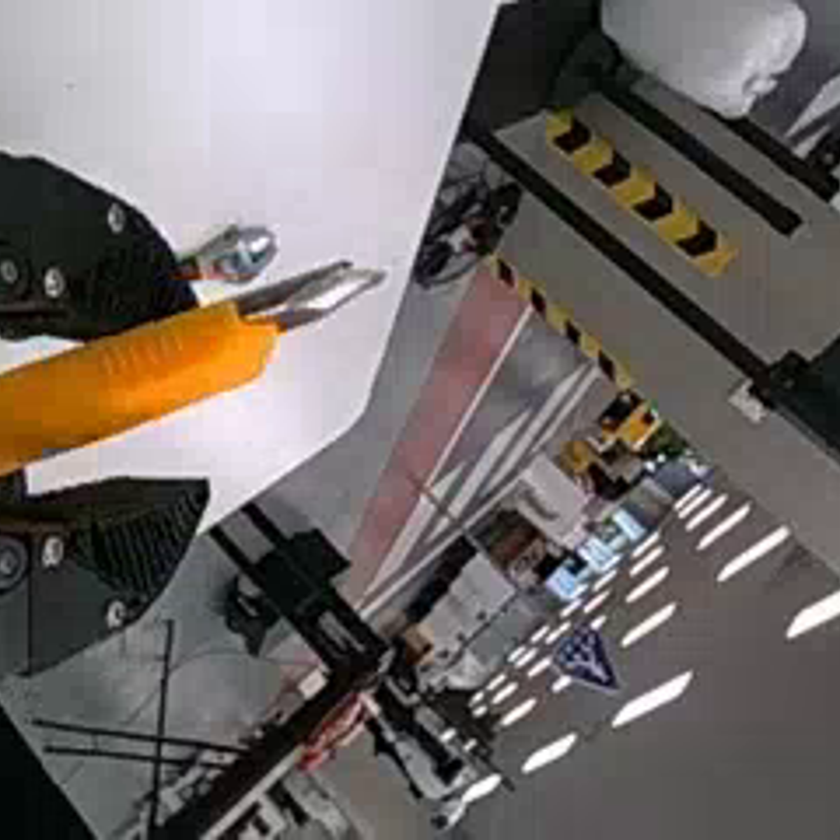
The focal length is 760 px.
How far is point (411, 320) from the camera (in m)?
3.54
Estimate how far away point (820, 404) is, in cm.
169.3
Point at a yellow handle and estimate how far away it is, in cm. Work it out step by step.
Position in the image: (33, 411)
Endpoints: (46, 358), (75, 447)
Size in the image = √((75 − 46)² + (447 − 358)²) = 94 px
Physical size ≈ 2.1 cm
Depth = focal length × physical size ÷ size in the image = 760 × 2.1 ÷ 94 = 17.0 cm
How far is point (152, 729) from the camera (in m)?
4.85
